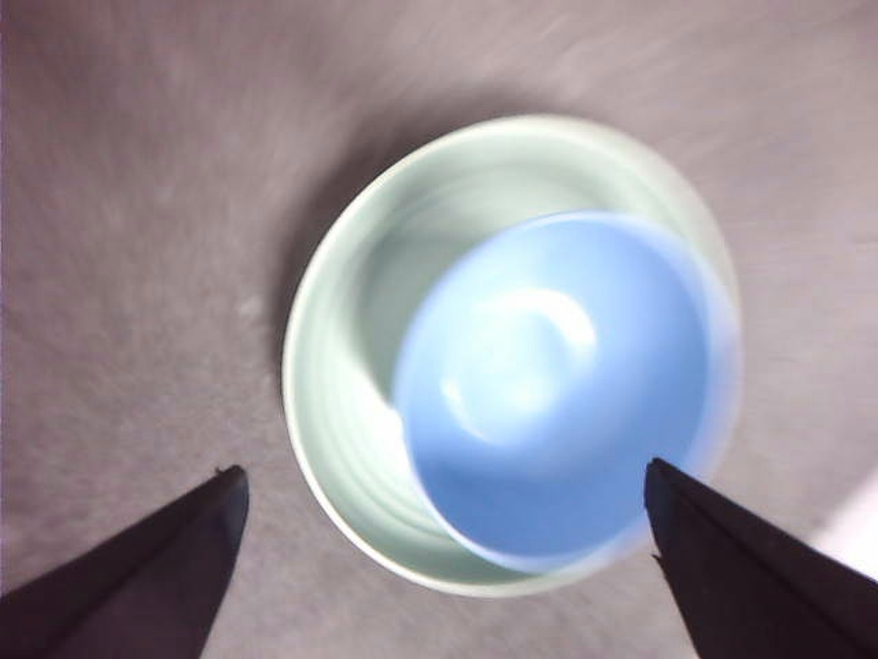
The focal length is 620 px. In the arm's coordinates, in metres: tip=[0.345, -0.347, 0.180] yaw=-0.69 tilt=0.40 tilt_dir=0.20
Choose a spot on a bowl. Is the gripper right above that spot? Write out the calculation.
Bowl: at (550, 383)
Going straight down, the gripper lands at: (364, 381)
Error right in the picture ≈ 0.088 m
Error up in the picture ≈ -0.005 m
Picture right, in the arm's axes = (cos(yaw), sin(yaw)) = (cos(-0.69), sin(-0.69)) = (0.771, -0.637)
Picture up, in the arm's axes = (-sin(yaw), cos(yaw)) = (0.637, 0.771)
Move = error right · picture right + error up · picture up = 0.088 · (0.771, -0.637) + (-0.005) · (0.637, 0.771) = (0.065, -0.060) m
Goal = tip + move = (0.345, -0.347) + (0.065, -0.060) = (0.410, -0.407) m
Length of the move = √(0.065² + (-0.060)²) = 0.088 m
Lined up (within 0.02 m)? 0.088 ≥ 0.02, so no
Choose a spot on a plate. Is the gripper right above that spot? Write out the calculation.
Plate: at (349, 321)
Going straight down, the gripper lands at: (364, 381)
Error right in the picture ≈ -0.006 m
Error up in the picture ≈ 0.026 m
Picture right, in the arm's axes = (cos(yaw), sin(yaw)) = (cos(-0.69), sin(-0.69)) = (0.771, -0.637)
Picture up, in the arm's axes = (-sin(yaw), cos(yaw)) = (0.637, 0.771)
Move = error right · picture right + error up · picture up = -0.006 · (0.771, -0.637) + 0.026 · (0.637, 0.771) = (0.012, 0.024) m
Goal = tip + move = (0.345, -0.347) + (0.012, 0.024) = (0.357, -0.323) m
Length of the move = √(0.012² + 0.024²) = 0.027 m
Lined up (within 0.02 m)? 0.027 ≥ 0.02, so no
